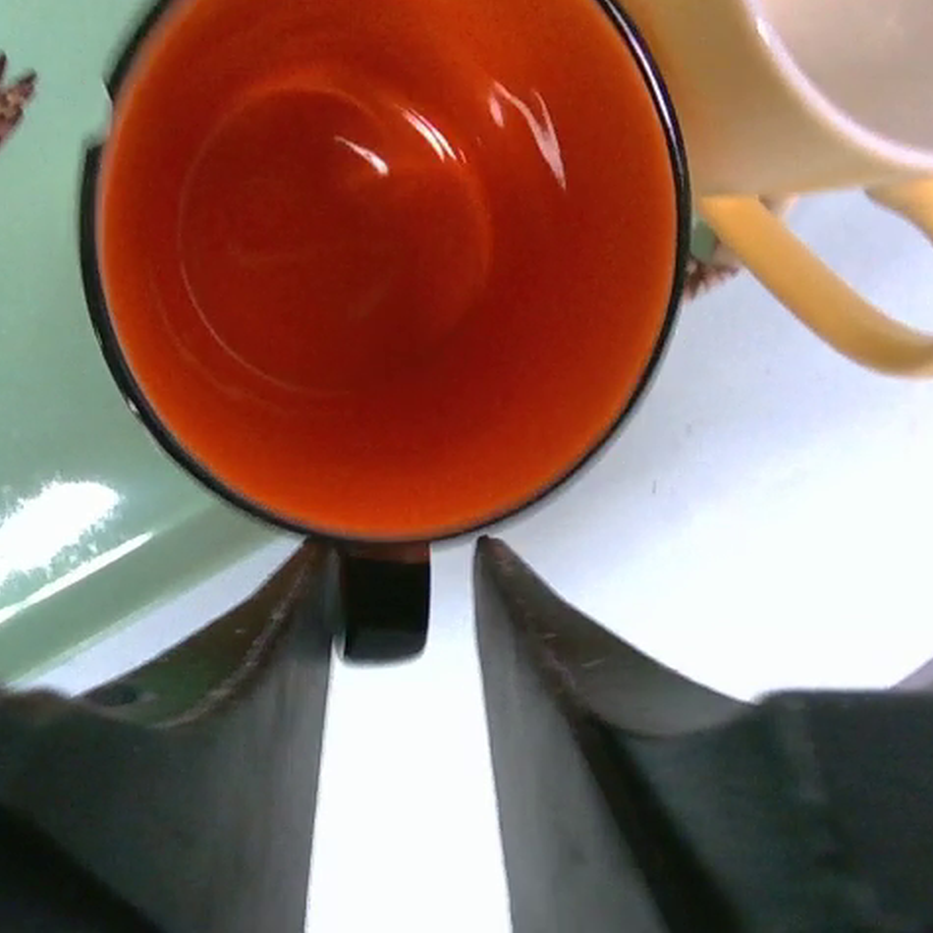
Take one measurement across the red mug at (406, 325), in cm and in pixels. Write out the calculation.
Real span ~ 8.5 cm
Edge pixels: (95, 325), (670, 325)
Apparent span = 670 - 95 = 575 px
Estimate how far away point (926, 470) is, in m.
0.243
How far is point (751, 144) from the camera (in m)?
0.112
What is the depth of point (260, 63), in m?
0.152
